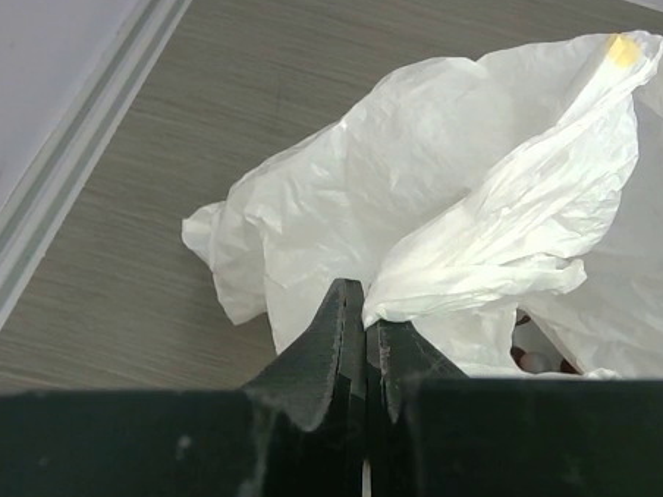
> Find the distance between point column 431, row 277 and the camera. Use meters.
0.124 meters.
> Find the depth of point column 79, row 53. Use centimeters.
53.2 centimeters.
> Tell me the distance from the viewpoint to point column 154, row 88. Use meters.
0.501 meters.
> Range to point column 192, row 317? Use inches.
16.3 inches.
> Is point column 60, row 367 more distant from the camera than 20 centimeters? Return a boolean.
True
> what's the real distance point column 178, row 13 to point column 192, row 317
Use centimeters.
30.7 centimeters.
